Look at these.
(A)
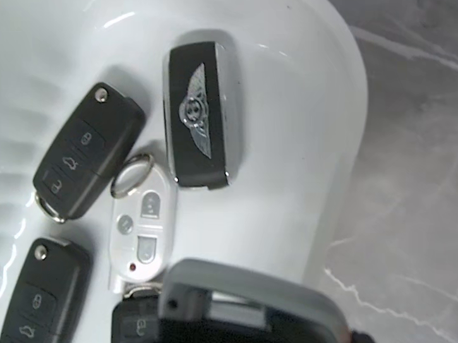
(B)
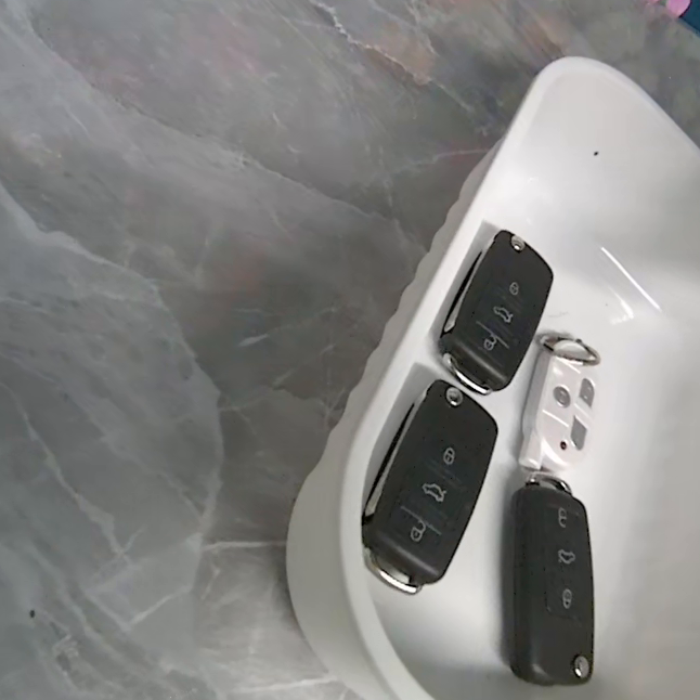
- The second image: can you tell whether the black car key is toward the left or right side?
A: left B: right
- B
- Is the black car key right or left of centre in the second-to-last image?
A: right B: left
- B
